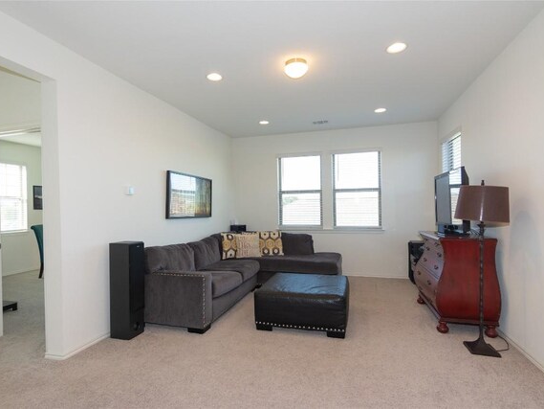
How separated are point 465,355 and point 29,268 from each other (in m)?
7.80

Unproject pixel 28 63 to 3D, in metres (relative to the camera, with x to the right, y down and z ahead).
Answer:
(-1.90, -1.10, 2.41)

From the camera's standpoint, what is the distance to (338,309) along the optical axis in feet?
9.76

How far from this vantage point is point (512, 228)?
2.81m

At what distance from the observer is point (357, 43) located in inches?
107

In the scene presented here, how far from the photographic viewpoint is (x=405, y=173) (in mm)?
5487

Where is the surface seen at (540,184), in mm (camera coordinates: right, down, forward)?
(2018, -151, 2391)

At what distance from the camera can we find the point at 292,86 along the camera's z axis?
12.1 ft

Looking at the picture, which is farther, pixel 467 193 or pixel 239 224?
pixel 239 224

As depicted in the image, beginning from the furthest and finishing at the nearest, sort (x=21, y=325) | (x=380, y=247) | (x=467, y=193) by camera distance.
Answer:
(x=380, y=247)
(x=21, y=325)
(x=467, y=193)

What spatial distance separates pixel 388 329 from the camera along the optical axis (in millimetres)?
3207

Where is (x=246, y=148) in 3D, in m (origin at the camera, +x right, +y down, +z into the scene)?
(-0.53, -1.12, 6.34)

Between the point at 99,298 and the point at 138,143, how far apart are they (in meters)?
1.75

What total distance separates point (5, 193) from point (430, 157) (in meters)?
8.14

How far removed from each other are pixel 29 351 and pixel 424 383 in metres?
3.29

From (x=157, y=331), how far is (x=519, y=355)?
3.27 m

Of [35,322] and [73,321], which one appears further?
[35,322]

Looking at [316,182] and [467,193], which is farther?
[316,182]

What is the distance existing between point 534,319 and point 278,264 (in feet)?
9.99

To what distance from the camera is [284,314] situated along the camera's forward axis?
3122mm

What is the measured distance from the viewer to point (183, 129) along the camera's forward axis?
4630mm

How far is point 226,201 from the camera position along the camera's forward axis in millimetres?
6091

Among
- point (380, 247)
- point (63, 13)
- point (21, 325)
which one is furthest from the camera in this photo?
point (380, 247)
